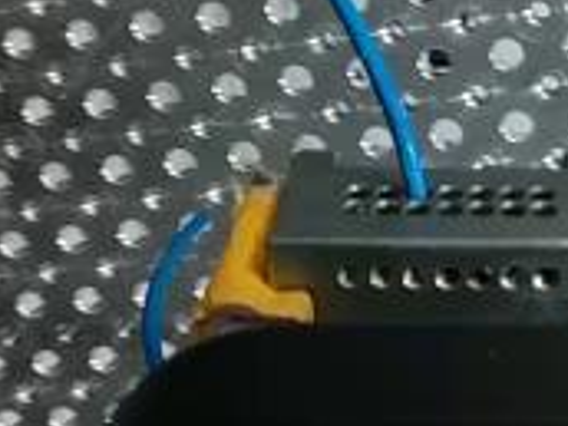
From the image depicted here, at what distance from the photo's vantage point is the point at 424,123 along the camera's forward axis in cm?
27.4

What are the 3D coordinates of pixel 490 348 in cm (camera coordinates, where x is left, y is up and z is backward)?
(-1.8, -1.2, -8.5)

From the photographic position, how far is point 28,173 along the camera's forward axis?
318 mm

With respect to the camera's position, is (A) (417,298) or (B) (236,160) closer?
(A) (417,298)

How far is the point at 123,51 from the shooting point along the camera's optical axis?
295mm

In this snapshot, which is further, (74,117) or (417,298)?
(74,117)

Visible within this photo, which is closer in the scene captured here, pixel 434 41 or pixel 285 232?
pixel 285 232

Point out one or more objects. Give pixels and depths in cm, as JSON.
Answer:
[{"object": "metal connector", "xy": [444, 229], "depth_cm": 11.9}]

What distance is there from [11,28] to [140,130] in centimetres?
4.7

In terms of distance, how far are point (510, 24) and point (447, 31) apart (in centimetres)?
1.7

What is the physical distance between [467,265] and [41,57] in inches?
8.45

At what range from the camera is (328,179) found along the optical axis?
131 mm

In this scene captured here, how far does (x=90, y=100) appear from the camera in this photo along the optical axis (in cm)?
30.4

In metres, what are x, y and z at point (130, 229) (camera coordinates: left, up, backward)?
(0.046, -0.005, -0.314)

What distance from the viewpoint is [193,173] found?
30.1 cm

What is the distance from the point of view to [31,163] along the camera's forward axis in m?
0.317

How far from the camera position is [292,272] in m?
0.123

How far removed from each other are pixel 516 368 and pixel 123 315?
252 mm
